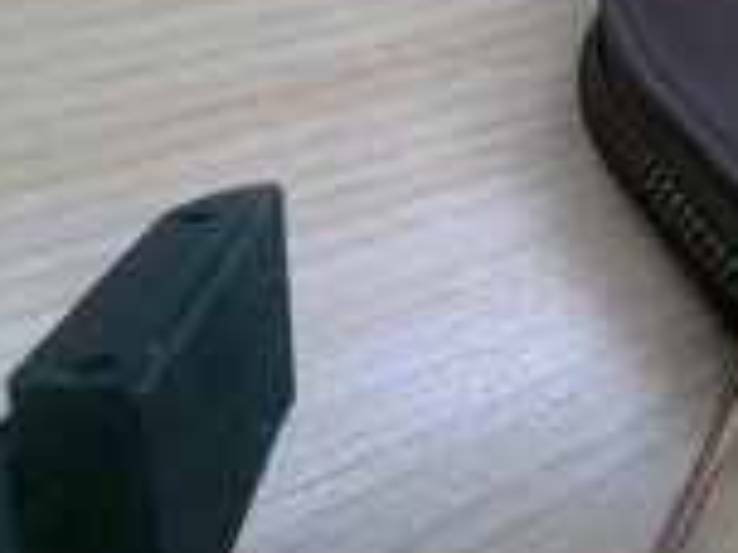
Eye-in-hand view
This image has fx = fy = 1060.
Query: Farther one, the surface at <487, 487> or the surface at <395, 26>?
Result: surface at <395, 26>
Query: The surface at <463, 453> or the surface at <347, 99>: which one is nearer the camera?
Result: surface at <463, 453>
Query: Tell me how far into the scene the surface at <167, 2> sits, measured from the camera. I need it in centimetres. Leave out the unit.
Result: 17.1
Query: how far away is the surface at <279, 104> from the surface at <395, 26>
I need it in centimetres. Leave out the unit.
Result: 2.6
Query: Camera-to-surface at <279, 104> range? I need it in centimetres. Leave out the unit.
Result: 16.1
